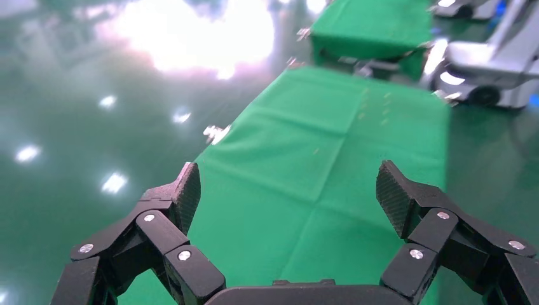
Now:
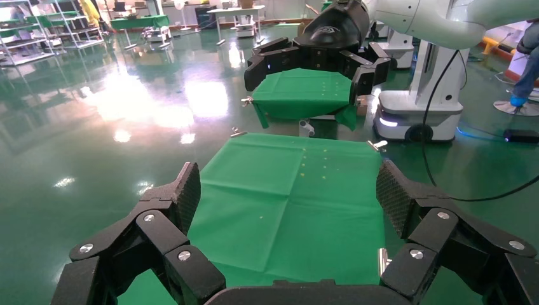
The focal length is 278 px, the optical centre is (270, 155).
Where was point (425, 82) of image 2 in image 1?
[511, 37]
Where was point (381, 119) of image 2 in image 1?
[442, 74]
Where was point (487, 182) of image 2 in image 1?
out of view
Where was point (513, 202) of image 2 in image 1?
out of view
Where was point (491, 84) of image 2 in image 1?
out of view
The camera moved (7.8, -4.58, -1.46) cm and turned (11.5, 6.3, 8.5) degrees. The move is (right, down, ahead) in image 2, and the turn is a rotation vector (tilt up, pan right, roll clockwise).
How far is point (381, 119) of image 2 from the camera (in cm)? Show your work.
Same point in image 1: (442, 74)
Lens distortion: small
With the camera's turn undone = (442, 74) rotated by (-11.5, -6.3, -8.5) degrees = (388, 115)
Parallax in x = 388 - 381 = 7 px, too small to triangulate
Depth by eye ≈ 249.9 cm
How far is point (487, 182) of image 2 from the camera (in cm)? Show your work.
Same point in image 1: out of view, so can't triangulate
Depth by eye ≈ 198.1 cm
